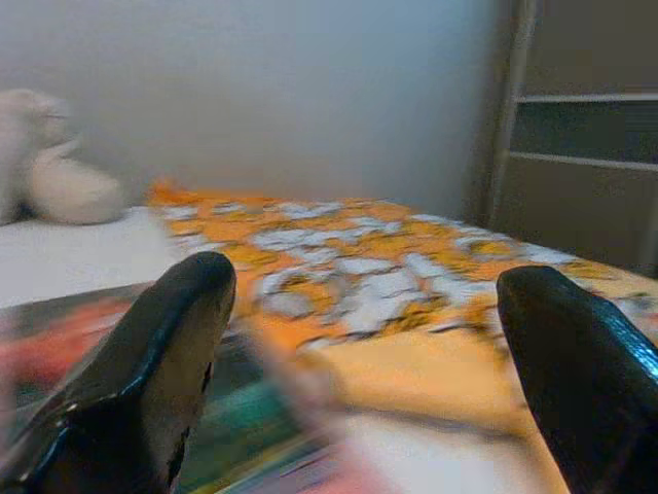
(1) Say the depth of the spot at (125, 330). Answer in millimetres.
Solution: Maybe 66 millimetres.
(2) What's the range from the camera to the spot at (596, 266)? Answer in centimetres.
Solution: The spot at (596, 266) sits about 91.5 centimetres away.
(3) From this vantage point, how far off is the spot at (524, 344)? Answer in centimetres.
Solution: That's 9.0 centimetres.
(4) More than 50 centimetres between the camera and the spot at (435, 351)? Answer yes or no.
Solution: No
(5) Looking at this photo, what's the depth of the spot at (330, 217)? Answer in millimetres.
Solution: Around 1104 millimetres.
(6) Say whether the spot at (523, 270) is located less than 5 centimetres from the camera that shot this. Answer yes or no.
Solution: No
